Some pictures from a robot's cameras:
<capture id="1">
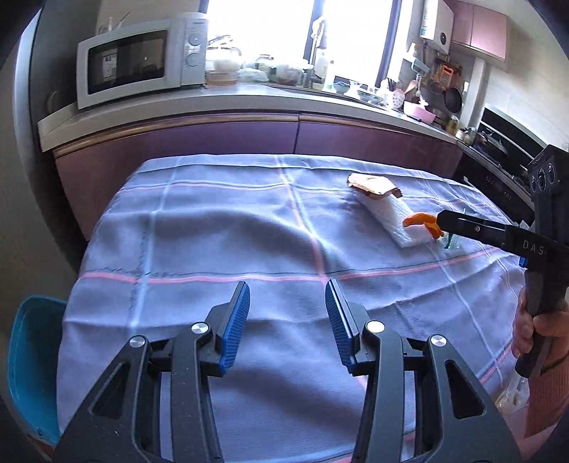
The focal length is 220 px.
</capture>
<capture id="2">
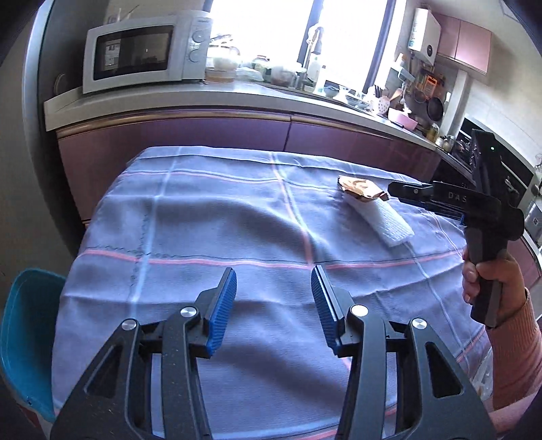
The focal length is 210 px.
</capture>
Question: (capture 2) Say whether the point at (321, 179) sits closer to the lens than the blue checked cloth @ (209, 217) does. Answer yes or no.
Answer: no

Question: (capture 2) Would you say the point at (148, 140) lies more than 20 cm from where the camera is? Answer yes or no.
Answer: yes

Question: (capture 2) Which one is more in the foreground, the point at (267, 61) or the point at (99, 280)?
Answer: Of the two, the point at (267, 61) and the point at (99, 280), the one nearest the camera is the point at (99, 280).

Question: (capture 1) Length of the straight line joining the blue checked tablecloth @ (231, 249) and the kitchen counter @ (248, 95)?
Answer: As the crow flies, the blue checked tablecloth @ (231, 249) to the kitchen counter @ (248, 95) is 46.5 cm.

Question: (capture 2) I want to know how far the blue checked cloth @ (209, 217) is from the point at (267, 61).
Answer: The segment joining the blue checked cloth @ (209, 217) and the point at (267, 61) has a length of 110.7 cm.

